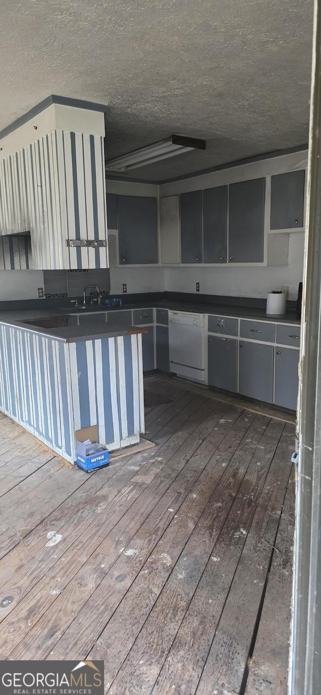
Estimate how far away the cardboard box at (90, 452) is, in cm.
330.7
